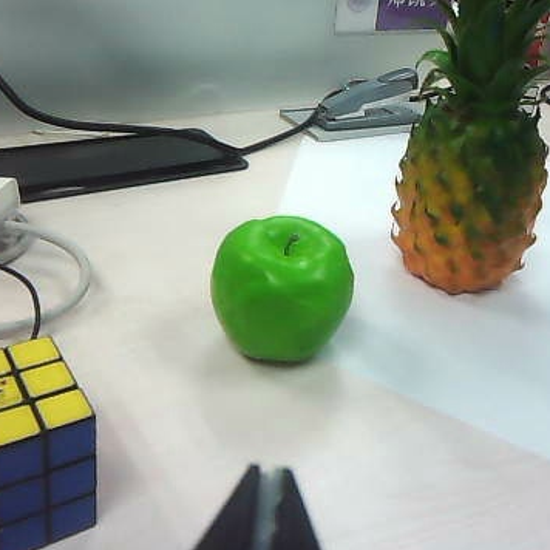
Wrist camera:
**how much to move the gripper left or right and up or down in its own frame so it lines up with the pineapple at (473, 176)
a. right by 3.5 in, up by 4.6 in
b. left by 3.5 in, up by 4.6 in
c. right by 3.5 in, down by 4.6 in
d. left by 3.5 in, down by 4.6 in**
c.

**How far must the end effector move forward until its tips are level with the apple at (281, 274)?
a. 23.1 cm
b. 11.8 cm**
a.

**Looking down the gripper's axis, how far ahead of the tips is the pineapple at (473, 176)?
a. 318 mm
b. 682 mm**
a.

